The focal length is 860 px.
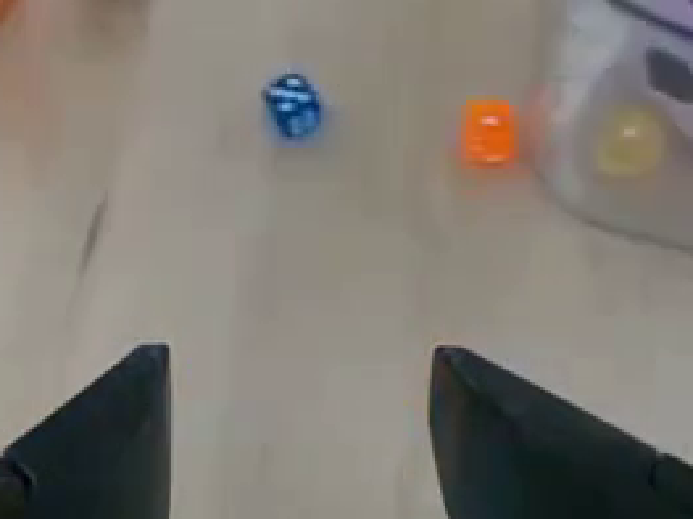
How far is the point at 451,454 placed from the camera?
0.101 meters

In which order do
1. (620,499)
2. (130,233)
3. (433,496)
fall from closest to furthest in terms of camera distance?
(620,499)
(433,496)
(130,233)

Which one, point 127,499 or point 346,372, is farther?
point 346,372

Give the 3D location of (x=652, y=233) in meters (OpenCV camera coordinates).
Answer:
(0.084, -0.008, 0.252)

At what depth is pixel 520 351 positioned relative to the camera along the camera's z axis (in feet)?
0.800

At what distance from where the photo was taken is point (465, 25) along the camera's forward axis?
0.277 metres

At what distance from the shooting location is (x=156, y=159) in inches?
10.43

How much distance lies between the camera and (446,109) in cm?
26.8

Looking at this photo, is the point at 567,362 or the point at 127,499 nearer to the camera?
the point at 127,499

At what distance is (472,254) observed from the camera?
9.97 inches

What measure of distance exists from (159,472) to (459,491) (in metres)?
0.034

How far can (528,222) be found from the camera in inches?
10.07

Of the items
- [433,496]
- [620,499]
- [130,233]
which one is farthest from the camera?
[130,233]

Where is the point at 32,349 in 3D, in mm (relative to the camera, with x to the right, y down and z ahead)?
(-94, 27, 247)

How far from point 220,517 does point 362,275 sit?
0.258 ft

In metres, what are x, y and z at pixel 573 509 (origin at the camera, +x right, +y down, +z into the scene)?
(0.018, 0.021, 0.075)

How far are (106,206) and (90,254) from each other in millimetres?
16

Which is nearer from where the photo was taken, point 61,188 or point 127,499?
point 127,499

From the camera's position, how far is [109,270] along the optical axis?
25.4 centimetres

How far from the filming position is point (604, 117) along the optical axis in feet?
0.856

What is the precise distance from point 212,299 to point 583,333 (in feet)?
0.342

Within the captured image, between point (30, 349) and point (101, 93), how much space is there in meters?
0.087

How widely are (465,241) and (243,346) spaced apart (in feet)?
0.232
